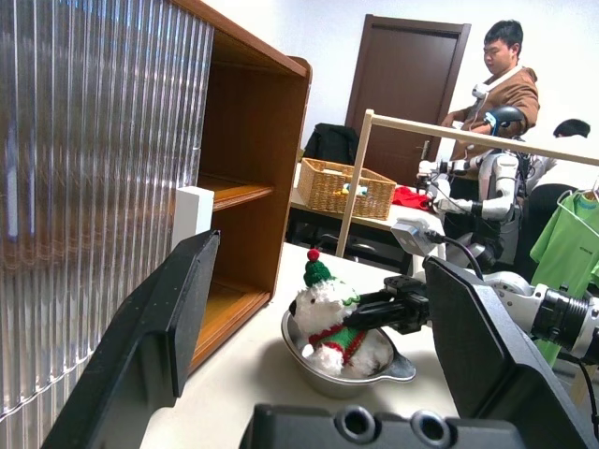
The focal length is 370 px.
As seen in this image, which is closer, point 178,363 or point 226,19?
point 178,363

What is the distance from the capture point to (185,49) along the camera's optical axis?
0.240 metres

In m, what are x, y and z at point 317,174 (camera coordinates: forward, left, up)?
(1.210, -0.060, 0.169)

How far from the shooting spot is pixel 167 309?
71mm

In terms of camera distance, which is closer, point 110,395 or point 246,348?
point 110,395

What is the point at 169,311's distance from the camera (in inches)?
2.80

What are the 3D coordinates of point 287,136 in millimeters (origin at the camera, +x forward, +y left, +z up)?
(456, 14, 111)

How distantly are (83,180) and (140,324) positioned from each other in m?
0.154

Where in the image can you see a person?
(500, 84)

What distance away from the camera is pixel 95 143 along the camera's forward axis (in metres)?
0.192

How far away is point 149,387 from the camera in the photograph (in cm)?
7.3

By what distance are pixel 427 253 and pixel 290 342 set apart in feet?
0.624

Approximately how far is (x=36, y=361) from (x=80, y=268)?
0.052 metres

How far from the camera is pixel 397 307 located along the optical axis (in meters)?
0.396

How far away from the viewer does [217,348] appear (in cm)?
41.6

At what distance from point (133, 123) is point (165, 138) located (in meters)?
0.031

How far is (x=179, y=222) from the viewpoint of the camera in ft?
0.890
